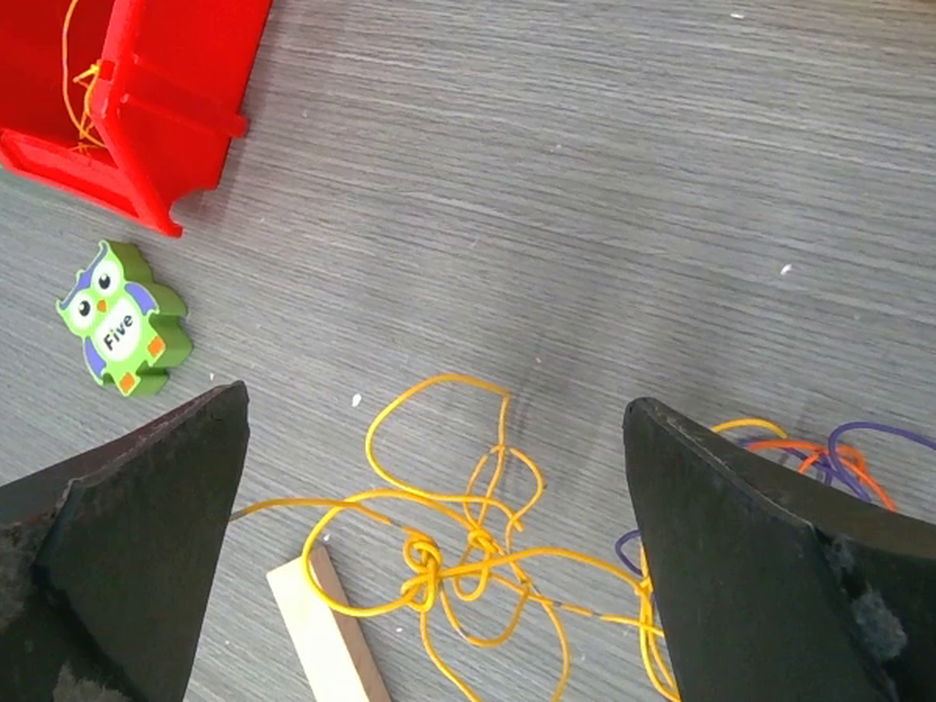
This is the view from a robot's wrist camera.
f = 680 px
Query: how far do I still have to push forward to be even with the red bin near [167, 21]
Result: Approximately 176 mm
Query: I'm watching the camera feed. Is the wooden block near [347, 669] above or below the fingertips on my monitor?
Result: Below
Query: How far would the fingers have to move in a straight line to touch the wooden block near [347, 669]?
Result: Approximately 178 mm
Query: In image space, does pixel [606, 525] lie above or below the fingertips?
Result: Below
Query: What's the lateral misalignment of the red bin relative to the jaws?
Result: 106 mm to the left
